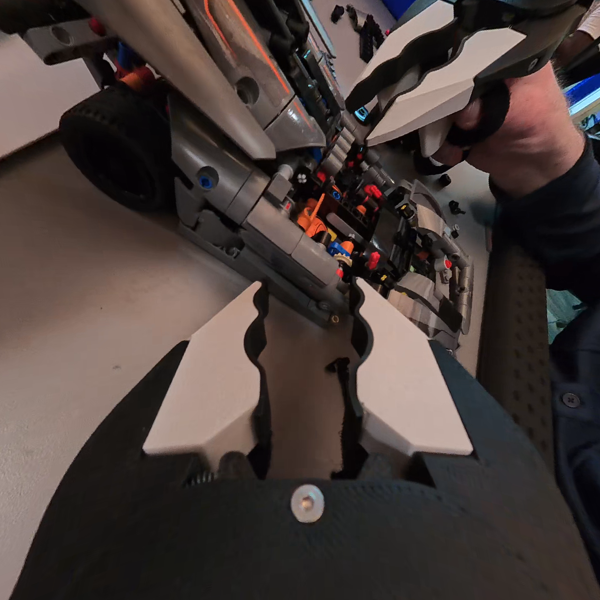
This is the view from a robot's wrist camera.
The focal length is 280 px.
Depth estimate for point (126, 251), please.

About 136mm.

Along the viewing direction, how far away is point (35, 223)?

About 122mm.

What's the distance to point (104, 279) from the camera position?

About 128mm.

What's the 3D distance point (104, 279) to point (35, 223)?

About 34mm.

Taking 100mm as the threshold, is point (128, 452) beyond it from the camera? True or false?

False.

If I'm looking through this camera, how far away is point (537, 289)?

About 333mm.

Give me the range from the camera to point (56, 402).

About 107mm.

